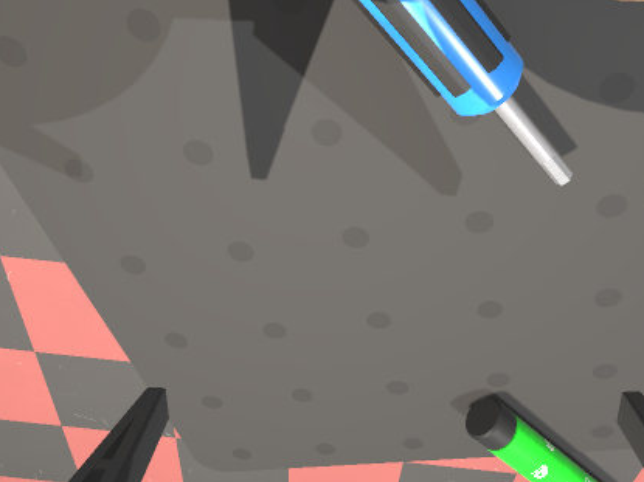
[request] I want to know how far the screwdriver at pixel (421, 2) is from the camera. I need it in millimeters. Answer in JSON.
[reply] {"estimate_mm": 137}
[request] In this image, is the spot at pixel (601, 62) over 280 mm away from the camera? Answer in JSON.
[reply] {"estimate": false}
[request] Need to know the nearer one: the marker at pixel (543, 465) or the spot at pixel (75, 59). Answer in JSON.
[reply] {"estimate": "spot at pixel (75, 59)"}
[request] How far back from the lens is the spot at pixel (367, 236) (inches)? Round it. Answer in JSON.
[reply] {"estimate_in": 8}
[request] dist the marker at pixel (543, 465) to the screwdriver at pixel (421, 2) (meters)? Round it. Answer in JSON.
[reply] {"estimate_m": 0.20}
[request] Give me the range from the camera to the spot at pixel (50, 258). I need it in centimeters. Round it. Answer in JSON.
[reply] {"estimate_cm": 23}
